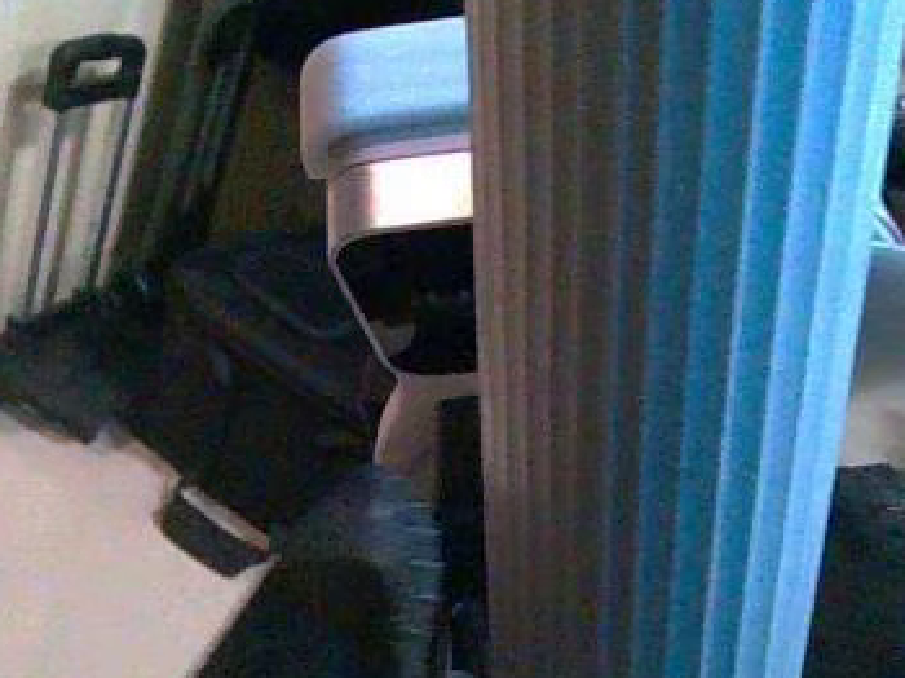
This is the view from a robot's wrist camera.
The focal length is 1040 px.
Would you mind estimating how wide the handle seen at <112, 47> is (cm)? Format: JSON
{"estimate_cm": 6.4}
i need the depth for the handle seen at <112, 47>
Use cm. Format: JSON
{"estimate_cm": 107.3}
